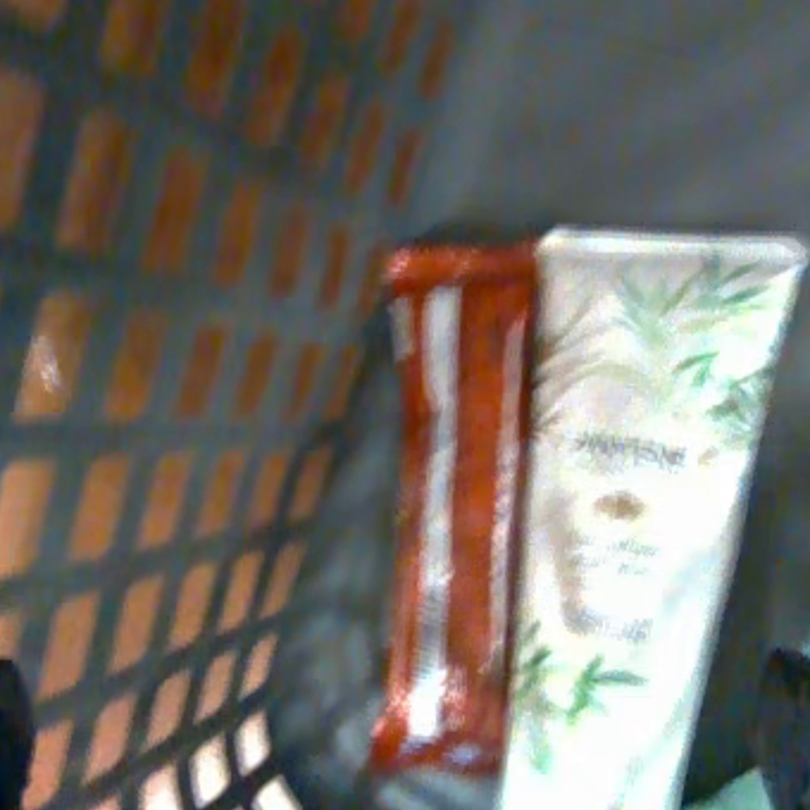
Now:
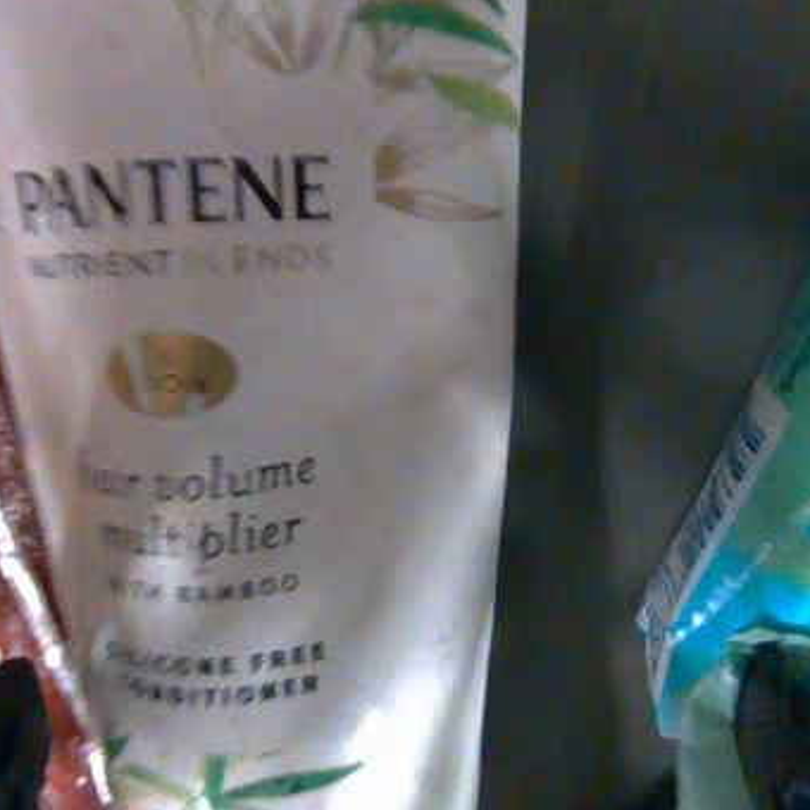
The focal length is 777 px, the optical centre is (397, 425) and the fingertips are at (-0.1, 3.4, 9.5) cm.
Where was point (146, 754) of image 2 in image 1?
[567, 657]
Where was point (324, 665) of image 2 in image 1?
[650, 629]
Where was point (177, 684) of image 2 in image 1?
[585, 626]
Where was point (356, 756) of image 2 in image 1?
[652, 673]
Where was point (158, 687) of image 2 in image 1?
[576, 626]
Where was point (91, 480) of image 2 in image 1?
[575, 539]
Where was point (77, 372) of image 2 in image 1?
[580, 502]
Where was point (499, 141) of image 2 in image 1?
[744, 453]
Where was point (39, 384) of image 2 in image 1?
[555, 503]
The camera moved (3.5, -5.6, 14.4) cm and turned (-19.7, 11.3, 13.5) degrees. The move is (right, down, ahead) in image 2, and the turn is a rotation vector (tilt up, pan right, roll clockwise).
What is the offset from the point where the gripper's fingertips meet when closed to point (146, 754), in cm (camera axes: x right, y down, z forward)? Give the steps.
In image 1: (567, 657)
Lens distortion: small
Without the rotation = (567, 657) rotated by (19.7, -11.3, -13.5) degrees = (424, 357)
Parallax in y = 357 - 754 = -397 px
Pixels from centre = 357 - 425 = -68 px
Depth = (focal length * move down - pixels from centre * move ahead) / parallax = (777 * (-5.6) - (-68) * 14.4) / (-397) = (-4351.2 - (-979.2)) / (-397) = -3372 / (-397) = 8.5 cm
Right of the camera = (x - centre x) * depth / focal length = (146 - 397) * 8.5 / 777 = -2.7 cm
Down from the camera = (y - centre y) * depth / focal length = (754 - 425) * 8.5 / 777 = 3.6 cm
From the fingertips = (right, down, depth) - fingertips = (-2.7, 3.6, 8.5) - (-0.1, 3.4, 9.5) = (-2.6, 0.2, -1.0) cm
Between the fingers? maybe
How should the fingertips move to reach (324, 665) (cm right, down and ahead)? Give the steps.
In image 1: (650, 629)
Lens distortion: small
Without the rotation = (650, 629) rotated by (19.7, -11.3, -13.5) degrees = (493, 313)
Parallax in y = 313 - 665 = -352 px
Pixels from centre = 313 - 425 = -112 px
Depth = (focal length * move down - pixels from centre * move ahead) / parallax = (777 * (-5.6) - (-112) * 14.4) / (-352) = (-4351.2 - (-1612.8)) / (-352) = -2738.4 / (-352) = 7.8 cm
Right of the camera = (x - centre x) * depth / focal length = (324 - 397) * 7.8 / 777 = -0.7 cm
Down from the camera = (y - centre y) * depth / focal length = (665 - 425) * 7.8 / 777 = 2.4 cm
From the fingertips = (right, down, depth) - fingertips = (-0.7, 2.4, 7.8) - (-0.1, 3.4, 9.5) = (-0.6, -1.0, -1.7) cm
Between the fingers? maybe
